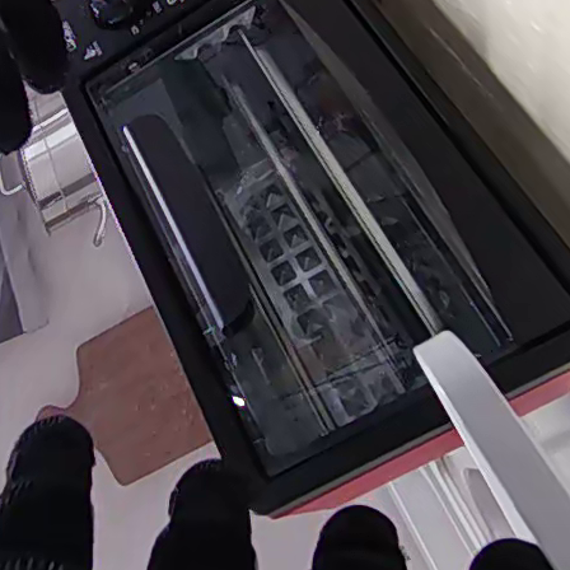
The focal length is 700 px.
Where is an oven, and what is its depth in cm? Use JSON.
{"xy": [333, 230], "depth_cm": 33.6}
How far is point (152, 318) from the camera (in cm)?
68.5
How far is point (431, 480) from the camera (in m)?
0.554
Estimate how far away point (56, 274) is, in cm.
74.6
